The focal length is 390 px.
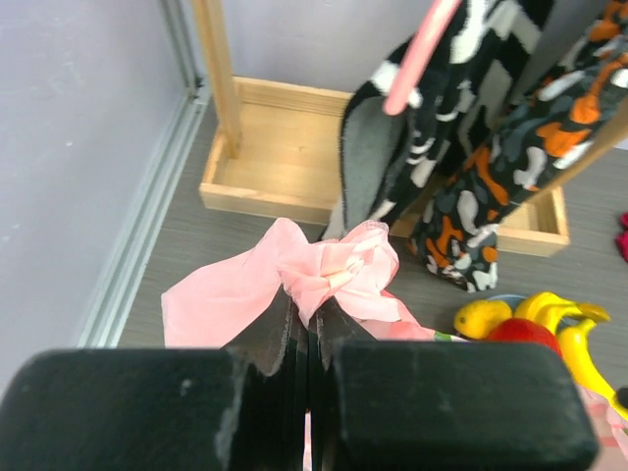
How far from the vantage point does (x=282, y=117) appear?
687 mm

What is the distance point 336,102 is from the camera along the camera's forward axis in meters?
0.670

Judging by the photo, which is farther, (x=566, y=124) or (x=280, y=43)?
(x=280, y=43)

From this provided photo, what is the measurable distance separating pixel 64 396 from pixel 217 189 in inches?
21.86

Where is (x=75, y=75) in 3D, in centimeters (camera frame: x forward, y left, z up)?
(43.9, 27.7, 18.8)

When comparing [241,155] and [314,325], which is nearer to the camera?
[314,325]

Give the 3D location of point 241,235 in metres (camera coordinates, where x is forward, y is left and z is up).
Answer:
(0.595, 0.113, 0.004)

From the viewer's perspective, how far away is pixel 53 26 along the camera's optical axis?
0.395m

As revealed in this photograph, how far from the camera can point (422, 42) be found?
0.658ft

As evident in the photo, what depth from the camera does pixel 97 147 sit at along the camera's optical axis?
20.01 inches

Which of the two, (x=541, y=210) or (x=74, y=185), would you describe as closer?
(x=74, y=185)

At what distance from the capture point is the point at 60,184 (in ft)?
1.474

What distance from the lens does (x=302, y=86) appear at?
664 millimetres

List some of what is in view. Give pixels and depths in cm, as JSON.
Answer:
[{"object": "bag", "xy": [329, 265], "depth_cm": 14.2}]

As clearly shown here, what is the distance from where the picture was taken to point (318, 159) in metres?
0.656

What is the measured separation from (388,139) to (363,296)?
16.8cm

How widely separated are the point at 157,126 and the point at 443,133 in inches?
20.47

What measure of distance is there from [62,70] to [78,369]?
501 millimetres
